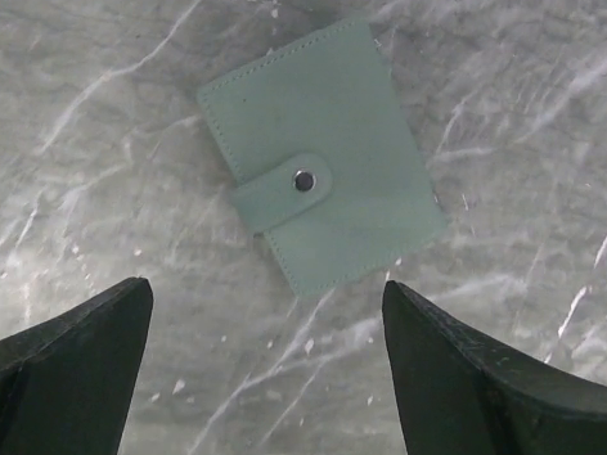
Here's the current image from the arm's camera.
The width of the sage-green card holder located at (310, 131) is 80 mm.
